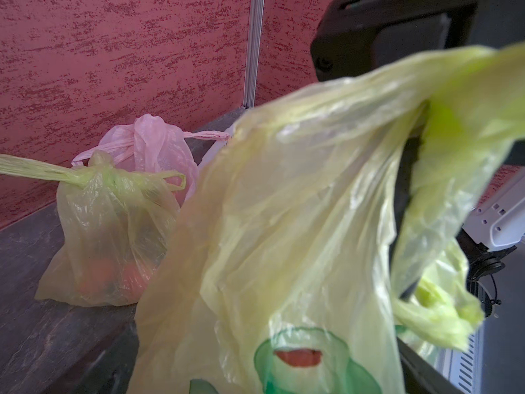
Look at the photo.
To protect a centred gripper from the knotted yellow bag near x=109, y=238, on which side should a bumper pad go, left or right?
Left.
Moving the knotted yellow bag near x=109, y=238 away from the photo's centre by pulling: which side is the puller on, right or left?
Left.
